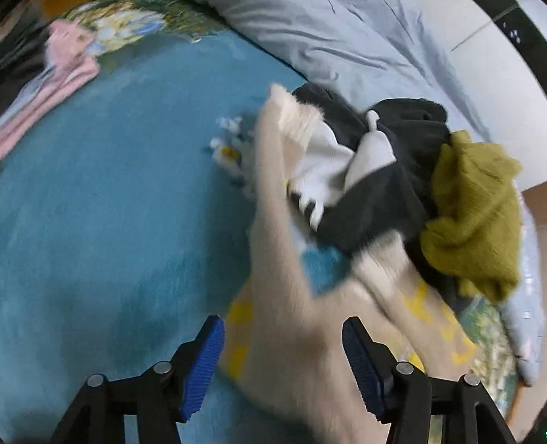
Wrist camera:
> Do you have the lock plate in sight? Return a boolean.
false
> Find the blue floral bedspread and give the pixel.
(x=91, y=223)
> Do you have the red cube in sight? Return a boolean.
false
